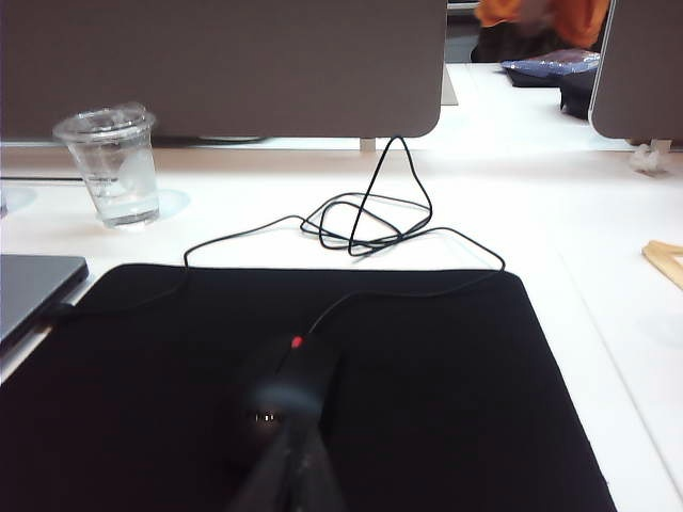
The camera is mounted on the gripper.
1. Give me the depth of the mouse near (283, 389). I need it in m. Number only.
0.268
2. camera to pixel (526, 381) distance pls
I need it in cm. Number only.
30.6
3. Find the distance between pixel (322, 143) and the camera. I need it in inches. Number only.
29.6
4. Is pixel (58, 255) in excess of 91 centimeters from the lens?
Nope
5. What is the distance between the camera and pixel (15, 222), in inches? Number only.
21.3
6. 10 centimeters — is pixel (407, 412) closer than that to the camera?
Nope
